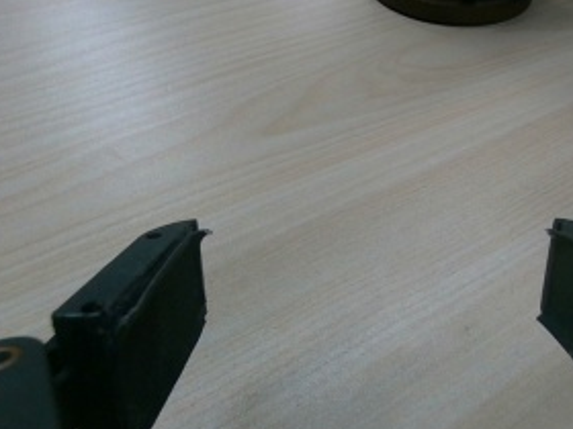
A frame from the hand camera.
When you look at this photo, can you tell me which of the two, the spot at pixel (166,129) or the spot at pixel (246,346), is positioned farther away from the camera that took it? Tell me briefly.

The spot at pixel (166,129), by depth.

Roughly how far is the spot at pixel (326,284) from the spot at pixel (418,135) in the actual scene in m? Tell me briefly.

Roughly 0.086 m.

How far is the spot at pixel (418,135) from me, looking through this camera in m? Tell me briefly.

0.190 m or so.

Quick one: depth of the spot at pixel (322,209) in m? Tell me briefly.

0.167 m from the camera.

How far away from the viewer does the spot at pixel (404,99) sit in m? Tell me briefly.

Roughly 0.208 m.

What's the distance between the spot at pixel (322,209) and the spot at pixel (209,242) in m? Tell me briefly.

Just about 0.042 m.

Could you check if the spot at pixel (209,242) is closer to the camera than 0.1 m?

No.

